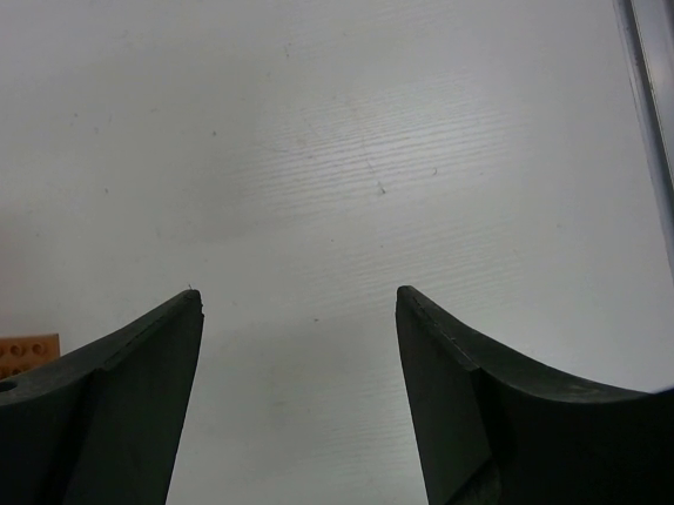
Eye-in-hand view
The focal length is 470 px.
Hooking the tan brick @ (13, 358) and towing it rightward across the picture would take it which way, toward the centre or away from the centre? toward the centre
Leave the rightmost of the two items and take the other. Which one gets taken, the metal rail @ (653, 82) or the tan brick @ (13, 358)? the tan brick
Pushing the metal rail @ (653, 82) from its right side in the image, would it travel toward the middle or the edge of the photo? the middle
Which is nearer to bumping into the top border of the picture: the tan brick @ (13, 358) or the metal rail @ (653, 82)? the metal rail
